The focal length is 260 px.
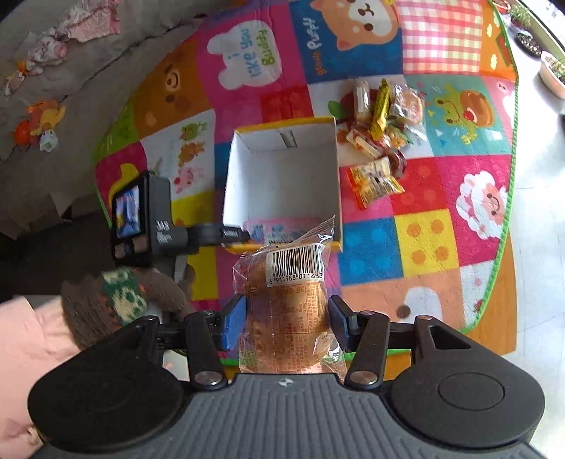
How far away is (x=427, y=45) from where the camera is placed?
35.6 cm

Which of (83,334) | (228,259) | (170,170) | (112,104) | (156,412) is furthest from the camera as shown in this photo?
(112,104)

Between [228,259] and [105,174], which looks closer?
[228,259]

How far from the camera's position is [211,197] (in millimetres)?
460

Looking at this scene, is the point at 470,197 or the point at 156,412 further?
the point at 470,197

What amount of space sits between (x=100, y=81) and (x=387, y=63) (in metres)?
1.156

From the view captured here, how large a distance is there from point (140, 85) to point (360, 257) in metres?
0.622

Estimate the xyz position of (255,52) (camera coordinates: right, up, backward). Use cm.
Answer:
(-5.8, 34.5, -40.2)

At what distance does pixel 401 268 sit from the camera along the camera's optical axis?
375 millimetres

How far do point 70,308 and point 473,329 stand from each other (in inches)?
20.65

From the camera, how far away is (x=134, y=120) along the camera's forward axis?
1.630ft

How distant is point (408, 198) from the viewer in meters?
0.391

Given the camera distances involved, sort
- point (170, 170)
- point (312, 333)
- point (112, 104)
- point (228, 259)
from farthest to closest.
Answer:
point (112, 104) → point (170, 170) → point (228, 259) → point (312, 333)

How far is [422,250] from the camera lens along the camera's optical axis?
373mm

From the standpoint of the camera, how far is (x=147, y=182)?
22.4 cm

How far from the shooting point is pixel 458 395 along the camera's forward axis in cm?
4.3

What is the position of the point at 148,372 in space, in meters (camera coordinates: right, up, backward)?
(-0.034, -0.034, -0.053)

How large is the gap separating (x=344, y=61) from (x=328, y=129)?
18.2cm

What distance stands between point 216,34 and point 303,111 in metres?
0.242

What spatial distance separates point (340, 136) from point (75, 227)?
4.978 ft

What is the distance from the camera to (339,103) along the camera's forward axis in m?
0.443

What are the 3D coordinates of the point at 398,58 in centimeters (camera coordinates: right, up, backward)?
(21.5, 34.7, -39.2)
